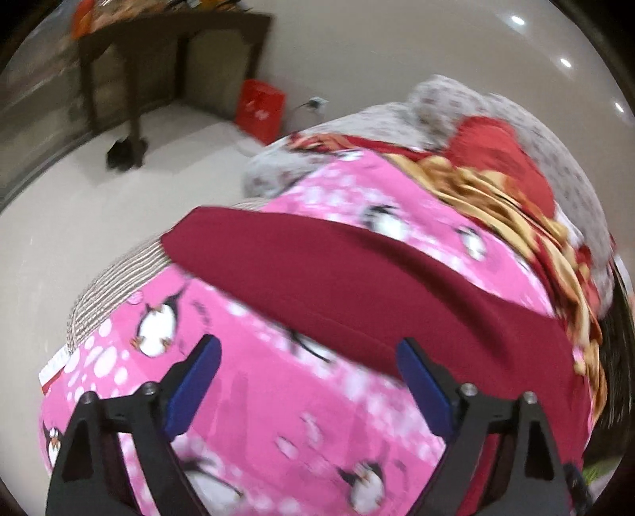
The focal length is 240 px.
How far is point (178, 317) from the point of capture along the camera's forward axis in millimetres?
144

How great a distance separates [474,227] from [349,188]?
16.1 cm

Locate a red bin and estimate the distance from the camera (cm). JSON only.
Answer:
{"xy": [260, 109], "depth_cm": 110.9}

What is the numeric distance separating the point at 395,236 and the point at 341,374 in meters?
0.153

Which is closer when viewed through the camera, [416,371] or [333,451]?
[416,371]

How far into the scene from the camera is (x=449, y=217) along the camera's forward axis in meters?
0.244

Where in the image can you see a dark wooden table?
(178,25)

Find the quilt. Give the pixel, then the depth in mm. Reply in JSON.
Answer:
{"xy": [258, 417], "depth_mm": 118}

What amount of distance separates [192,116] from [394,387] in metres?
1.783

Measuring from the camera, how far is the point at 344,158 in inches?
10.19

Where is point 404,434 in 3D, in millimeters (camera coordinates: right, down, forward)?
(70, 117, 137)

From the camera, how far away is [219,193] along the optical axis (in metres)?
0.946

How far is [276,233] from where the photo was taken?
0.198 metres

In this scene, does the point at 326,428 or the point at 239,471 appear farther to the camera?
the point at 326,428

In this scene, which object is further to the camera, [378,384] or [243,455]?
[378,384]

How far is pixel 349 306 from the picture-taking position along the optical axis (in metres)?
0.166

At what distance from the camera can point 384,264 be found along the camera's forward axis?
0.640ft

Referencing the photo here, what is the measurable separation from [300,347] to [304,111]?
54.57 inches

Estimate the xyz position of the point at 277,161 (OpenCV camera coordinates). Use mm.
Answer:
(-44, -161, 331)

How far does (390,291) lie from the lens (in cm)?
18.1
